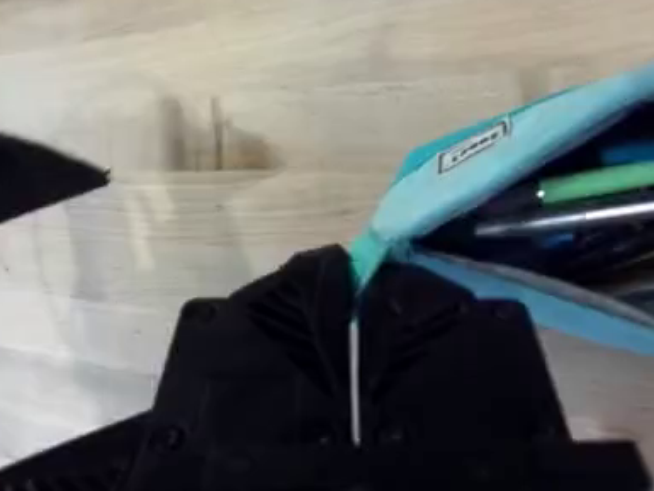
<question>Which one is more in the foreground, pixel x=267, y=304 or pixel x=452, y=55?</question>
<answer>Pixel x=267, y=304.</answer>
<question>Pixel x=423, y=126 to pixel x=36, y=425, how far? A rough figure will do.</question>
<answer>About 381 mm apart.</answer>
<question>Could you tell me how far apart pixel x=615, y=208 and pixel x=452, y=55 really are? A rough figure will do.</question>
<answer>My estimate is 124 mm.</answer>
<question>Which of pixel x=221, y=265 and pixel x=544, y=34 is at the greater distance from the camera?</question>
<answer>The more distant is pixel x=221, y=265.</answer>
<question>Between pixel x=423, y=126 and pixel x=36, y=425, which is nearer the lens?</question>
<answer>Looks like pixel x=423, y=126.</answer>
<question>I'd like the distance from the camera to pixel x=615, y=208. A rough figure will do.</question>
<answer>Roughly 221 mm.</answer>
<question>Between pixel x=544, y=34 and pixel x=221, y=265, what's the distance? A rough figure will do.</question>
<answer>Estimated: 227 mm.</answer>
